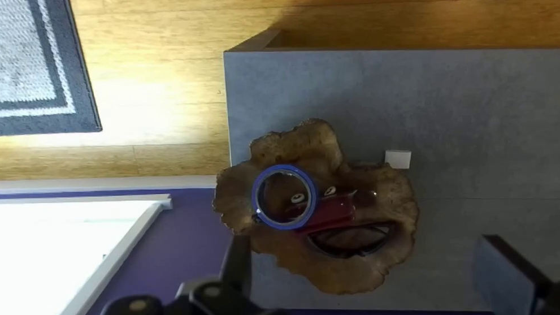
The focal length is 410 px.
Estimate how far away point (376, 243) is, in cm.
67.2
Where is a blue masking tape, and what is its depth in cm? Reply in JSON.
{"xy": [283, 168], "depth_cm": 58.9}
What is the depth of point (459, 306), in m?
0.75
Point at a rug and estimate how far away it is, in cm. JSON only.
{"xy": [4, 81], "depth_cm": 141.7}
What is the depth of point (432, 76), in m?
0.58
